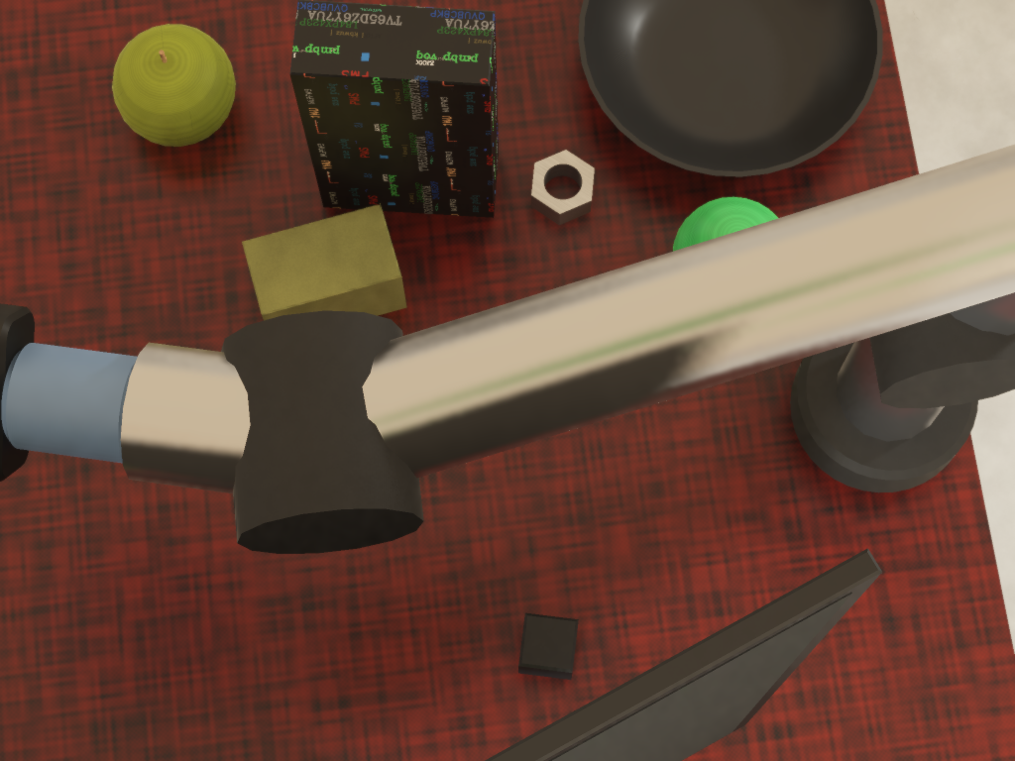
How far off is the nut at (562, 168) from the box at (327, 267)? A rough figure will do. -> Approximately 145 mm.
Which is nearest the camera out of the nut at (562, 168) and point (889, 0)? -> The nut at (562, 168).
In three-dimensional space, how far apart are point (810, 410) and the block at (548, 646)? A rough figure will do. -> Approximately 178 mm.
